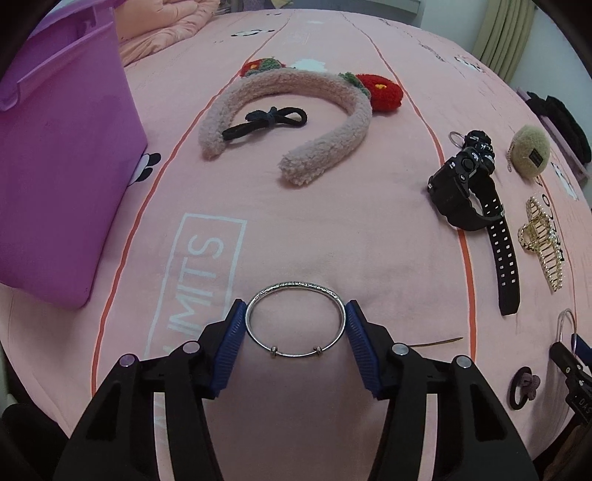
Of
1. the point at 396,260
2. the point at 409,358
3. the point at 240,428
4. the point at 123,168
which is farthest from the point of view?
the point at 123,168

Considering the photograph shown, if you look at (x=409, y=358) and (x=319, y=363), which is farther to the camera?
(x=319, y=363)

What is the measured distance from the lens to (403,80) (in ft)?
0.85

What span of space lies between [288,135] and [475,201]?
0.591 ft

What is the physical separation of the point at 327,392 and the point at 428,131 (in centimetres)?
25.9

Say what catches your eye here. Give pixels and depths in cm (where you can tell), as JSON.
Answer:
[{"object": "black bow hair tie", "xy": [270, 120]}, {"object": "purple storage bin", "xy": [63, 166]}, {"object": "fuzzy pink headband", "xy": [326, 148], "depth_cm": 14.6}, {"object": "thin silver bangle", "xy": [296, 286]}, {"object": "black watch", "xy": [466, 192], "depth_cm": 11.8}]

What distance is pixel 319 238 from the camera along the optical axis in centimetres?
14.0

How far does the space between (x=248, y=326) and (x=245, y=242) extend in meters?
0.05

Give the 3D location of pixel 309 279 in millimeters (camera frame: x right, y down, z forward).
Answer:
(7, 18, 129)

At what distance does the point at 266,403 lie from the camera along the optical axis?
0.10 m

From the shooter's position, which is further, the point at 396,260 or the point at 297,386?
the point at 396,260

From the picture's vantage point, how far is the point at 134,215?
0.15m

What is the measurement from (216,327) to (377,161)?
167mm

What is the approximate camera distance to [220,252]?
13.5 cm

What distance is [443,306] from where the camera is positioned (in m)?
0.12

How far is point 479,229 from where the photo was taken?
0.14 metres

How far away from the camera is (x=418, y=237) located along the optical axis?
0.14m

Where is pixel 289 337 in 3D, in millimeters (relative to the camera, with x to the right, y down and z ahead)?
(-4, 48, 115)
